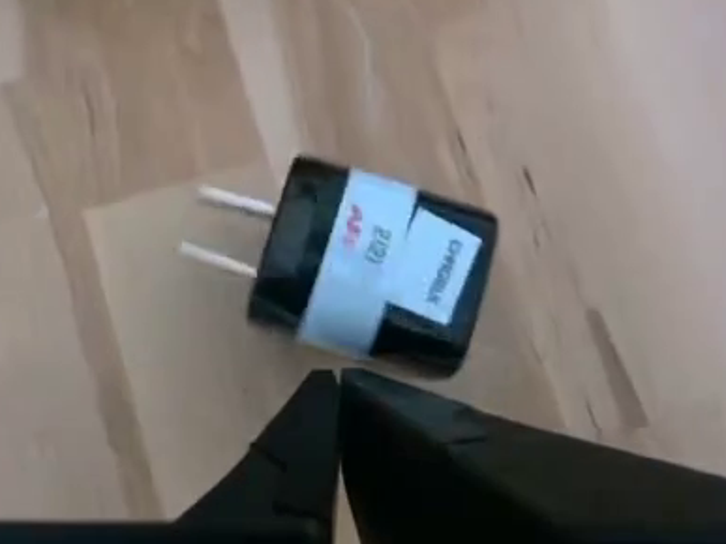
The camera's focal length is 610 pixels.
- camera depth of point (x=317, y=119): 14.0 centimeters
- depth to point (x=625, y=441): 13.9 centimeters
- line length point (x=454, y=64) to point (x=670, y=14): 5.2 centimeters
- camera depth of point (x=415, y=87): 14.4 centimeters
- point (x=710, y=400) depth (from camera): 14.2 centimeters
